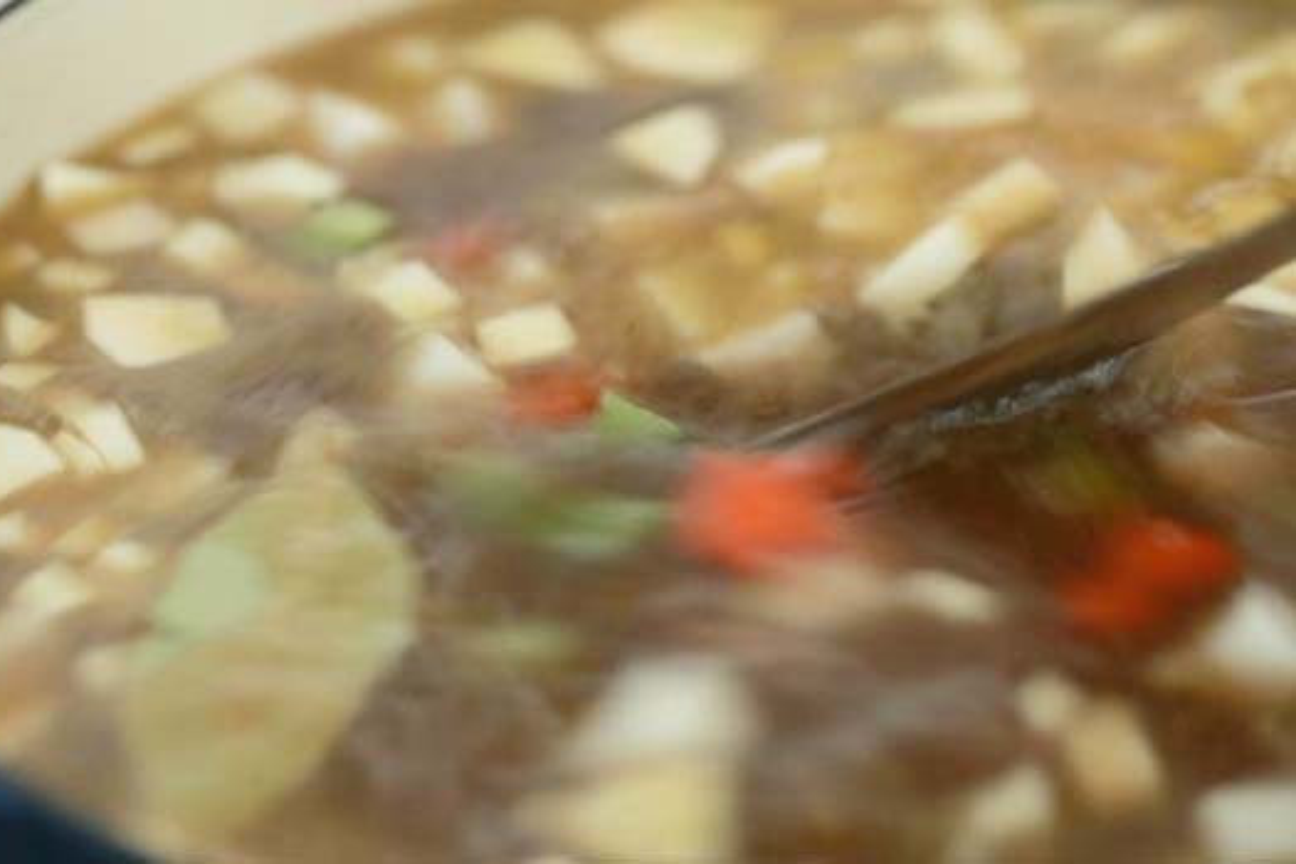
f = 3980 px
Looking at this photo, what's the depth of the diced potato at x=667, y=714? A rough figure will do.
roughly 53 centimetres
